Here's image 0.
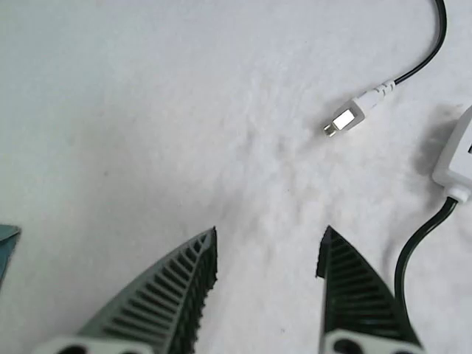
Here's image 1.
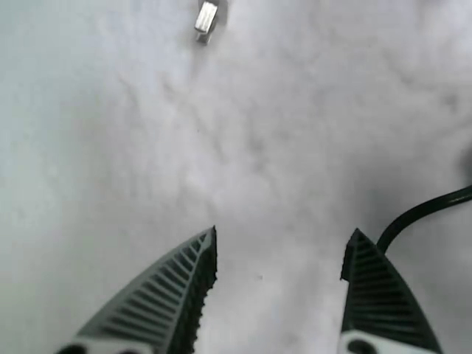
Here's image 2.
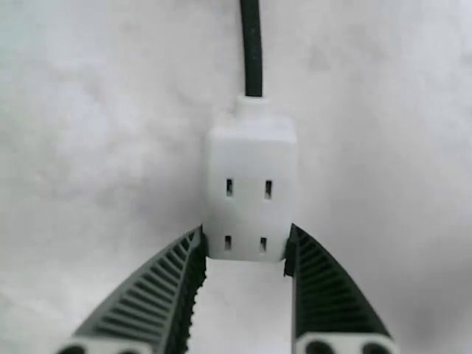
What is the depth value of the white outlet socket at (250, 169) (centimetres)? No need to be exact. I'd estimate 10 centimeters.
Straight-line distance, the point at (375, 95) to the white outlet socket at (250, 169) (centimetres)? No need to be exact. Straight line: 4 centimeters.
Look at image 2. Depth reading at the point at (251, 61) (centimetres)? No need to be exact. Looks like 10 centimeters.
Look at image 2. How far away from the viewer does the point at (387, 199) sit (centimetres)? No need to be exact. That's 12 centimeters.
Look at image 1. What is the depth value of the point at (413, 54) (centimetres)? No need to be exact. Close to 12 centimeters.
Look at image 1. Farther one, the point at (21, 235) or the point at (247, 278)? The point at (21, 235).
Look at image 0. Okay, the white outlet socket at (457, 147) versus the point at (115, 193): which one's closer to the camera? The white outlet socket at (457, 147) is nearer the lens.
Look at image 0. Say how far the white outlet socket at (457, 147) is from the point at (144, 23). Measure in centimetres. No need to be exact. Somewhere around 19 centimeters.
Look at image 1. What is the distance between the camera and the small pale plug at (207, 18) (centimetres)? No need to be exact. The depth is 13 centimeters.
